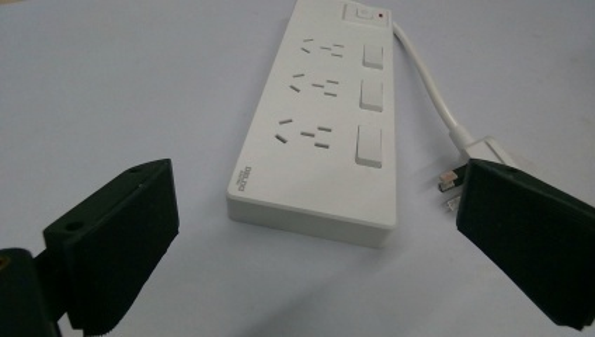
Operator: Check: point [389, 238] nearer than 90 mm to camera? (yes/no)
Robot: no
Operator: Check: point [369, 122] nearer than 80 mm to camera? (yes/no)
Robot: no
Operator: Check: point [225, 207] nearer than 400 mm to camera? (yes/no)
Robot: yes
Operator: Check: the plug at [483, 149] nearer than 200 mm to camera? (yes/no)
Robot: yes
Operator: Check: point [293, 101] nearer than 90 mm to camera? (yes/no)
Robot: no
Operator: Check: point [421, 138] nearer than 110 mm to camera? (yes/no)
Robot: no
